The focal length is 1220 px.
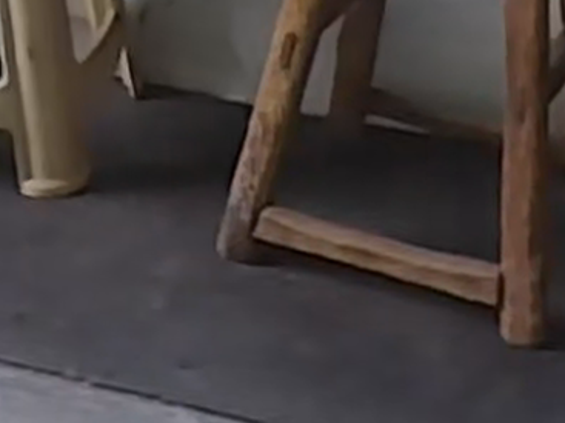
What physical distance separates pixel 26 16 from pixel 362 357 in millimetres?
471

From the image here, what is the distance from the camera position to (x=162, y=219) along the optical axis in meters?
1.291

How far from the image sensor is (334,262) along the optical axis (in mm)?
1206

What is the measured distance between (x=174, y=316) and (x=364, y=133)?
14.12 inches

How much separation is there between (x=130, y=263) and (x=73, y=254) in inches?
2.36

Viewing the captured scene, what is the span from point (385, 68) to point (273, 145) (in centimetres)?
25.7

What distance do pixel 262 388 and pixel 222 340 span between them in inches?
2.81

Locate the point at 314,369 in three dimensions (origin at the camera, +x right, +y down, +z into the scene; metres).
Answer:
(0.031, 0.147, 1.138)

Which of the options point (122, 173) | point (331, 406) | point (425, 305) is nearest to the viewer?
point (331, 406)

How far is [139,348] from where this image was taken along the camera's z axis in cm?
113.9

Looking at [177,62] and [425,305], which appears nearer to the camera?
[425,305]

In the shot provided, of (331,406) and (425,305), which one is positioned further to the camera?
(425,305)

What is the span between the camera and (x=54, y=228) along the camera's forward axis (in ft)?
4.175

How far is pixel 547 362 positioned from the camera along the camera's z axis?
1144mm

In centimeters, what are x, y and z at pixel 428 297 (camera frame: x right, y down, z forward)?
(14.6, 8.6, 121.5)

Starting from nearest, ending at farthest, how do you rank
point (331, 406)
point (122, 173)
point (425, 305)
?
point (331, 406)
point (425, 305)
point (122, 173)

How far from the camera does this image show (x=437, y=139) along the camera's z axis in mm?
1400

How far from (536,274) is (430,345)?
4.78 inches

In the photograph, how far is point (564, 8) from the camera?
1.191m

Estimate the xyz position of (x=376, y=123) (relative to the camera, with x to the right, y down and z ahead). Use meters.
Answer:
(0.109, -0.102, 1.409)

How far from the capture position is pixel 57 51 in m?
1.254

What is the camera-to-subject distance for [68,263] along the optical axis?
1.236 m
